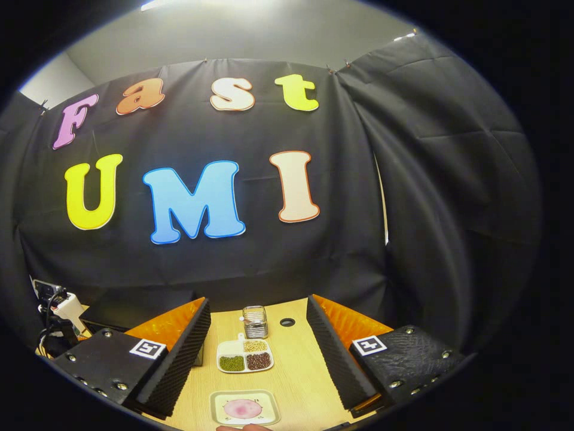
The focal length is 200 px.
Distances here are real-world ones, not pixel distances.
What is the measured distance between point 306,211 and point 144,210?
23.34 inches

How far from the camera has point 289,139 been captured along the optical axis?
2.341 ft

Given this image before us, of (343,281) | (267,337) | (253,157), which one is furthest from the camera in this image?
(343,281)

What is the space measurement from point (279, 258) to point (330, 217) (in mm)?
278

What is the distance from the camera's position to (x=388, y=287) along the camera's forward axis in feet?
2.71

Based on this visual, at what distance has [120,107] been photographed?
440 mm

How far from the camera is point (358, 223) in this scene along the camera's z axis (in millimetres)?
816

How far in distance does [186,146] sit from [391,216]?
896 millimetres

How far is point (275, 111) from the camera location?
690 millimetres

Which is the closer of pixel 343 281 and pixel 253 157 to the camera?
pixel 253 157

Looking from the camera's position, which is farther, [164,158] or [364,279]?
[364,279]

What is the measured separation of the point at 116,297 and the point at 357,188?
1135 mm

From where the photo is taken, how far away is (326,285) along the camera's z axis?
0.81 metres

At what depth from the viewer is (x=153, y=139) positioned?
522mm

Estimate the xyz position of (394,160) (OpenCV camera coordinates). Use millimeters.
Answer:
(501, -282, 760)

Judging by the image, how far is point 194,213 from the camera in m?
0.59

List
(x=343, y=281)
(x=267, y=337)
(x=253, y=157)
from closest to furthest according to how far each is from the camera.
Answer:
(x=267, y=337)
(x=253, y=157)
(x=343, y=281)

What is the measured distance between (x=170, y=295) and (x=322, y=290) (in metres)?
0.64

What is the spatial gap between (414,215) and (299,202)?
51.3cm

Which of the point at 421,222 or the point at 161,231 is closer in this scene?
the point at 161,231

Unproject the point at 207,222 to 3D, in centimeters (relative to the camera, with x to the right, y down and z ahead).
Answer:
(-26.8, 2.6, 61.3)

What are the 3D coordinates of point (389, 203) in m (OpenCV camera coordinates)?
(0.473, -0.064, 0.799)

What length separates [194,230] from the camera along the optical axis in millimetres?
591
